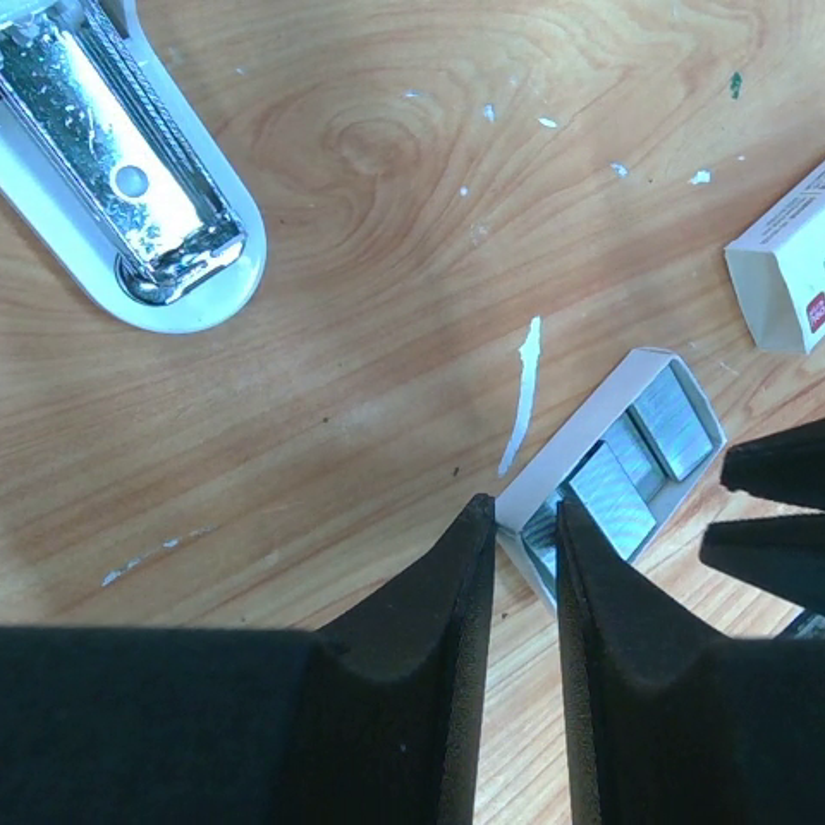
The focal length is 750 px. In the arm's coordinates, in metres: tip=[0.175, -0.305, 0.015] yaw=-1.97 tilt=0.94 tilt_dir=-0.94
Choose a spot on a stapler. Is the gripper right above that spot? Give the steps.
Stapler: at (38, 76)
Going straight down, the gripper lands at: (520, 511)
Offset right in the image: about -0.079 m
Offset up in the image: about 0.066 m
Image right, in the arm's axes = (cos(yaw), sin(yaw)) = (cos(-1.97), sin(-1.97)) = (-0.389, -0.921)
Image up, in the arm's axes = (-sin(yaw), cos(yaw)) = (0.921, -0.389)
Move = offset right * image right + offset up * image up = -0.079 * (-0.389, -0.921) + 0.066 * (0.921, -0.389) = (0.092, 0.047) m
New position = tip + move = (0.175, -0.305) + (0.092, 0.047) = (0.267, -0.258) m
Distance to move = sqrt(0.092^2 + 0.047^2) = 0.103 m
Lined up (within 0.02 m)? 0.103 >= 0.02, so no
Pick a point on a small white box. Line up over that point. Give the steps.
Small white box: at (808, 258)
Going straight down, the gripper lands at: (520, 511)
Offset right in the image: about 0.078 m
Offset up in the image: about 0.055 m
Image right, in the arm's axes = (cos(yaw), sin(yaw)) = (cos(-1.97), sin(-1.97)) = (-0.389, -0.921)
Image up, in the arm's axes = (-sin(yaw), cos(yaw)) = (0.921, -0.389)
Move = offset right * image right + offset up * image up = 0.078 * (-0.389, -0.921) + 0.055 * (0.921, -0.389) = (0.020, -0.093) m
New position = tip + move = (0.175, -0.305) + (0.020, -0.093) = (0.195, -0.398) m
Distance to move = sqrt(0.020^2 + (-0.093)^2) = 0.095 m
Lined up already (within 0.02 m)? 0.095 >= 0.02, so no
